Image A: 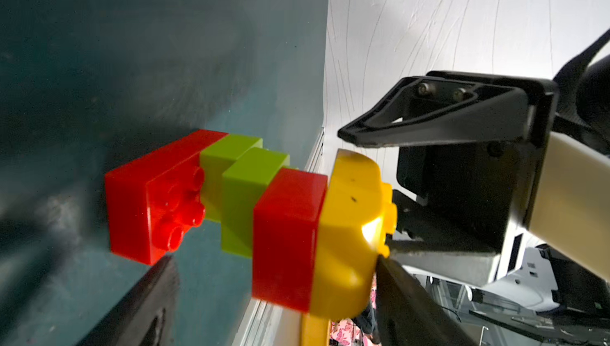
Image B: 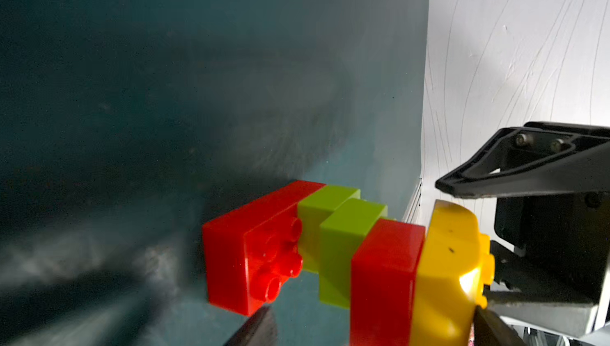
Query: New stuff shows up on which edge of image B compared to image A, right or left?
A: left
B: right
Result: A: left
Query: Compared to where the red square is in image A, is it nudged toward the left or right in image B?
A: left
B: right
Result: B: right
